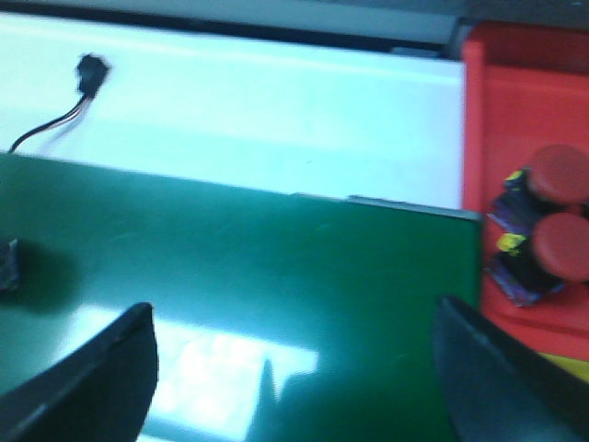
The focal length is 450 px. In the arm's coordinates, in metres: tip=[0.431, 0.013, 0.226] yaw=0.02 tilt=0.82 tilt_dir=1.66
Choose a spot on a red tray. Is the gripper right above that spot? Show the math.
Red tray: pixel (526, 71)
Going straight down, the gripper lands at: (323, 385)
Gap right in the picture ≈ 0.176 m
Gap up in the picture ≈ 0.245 m
Picture right, in the arm's axes = (cos(yaw), sin(yaw)) = (cos(0.02), sin(0.02)) = (1.000, 0.020)
Picture up, in the arm's axes = (-sin(yaw), cos(yaw)) = (-0.020, 1.000)
Move = gap right × picture right + gap up × picture up = 0.176 × (1.000, 0.020) + 0.245 × (-0.020, 1.000) = (0.171, 0.249) m
Target = tip + move = (0.431, 0.013) + (0.171, 0.249) = (0.602, 0.262) m
Length of the move = √(0.171² + 0.249²) = 0.302 m
Lined up (within 0.02 m)? 0.302 ≥ 0.02, so no
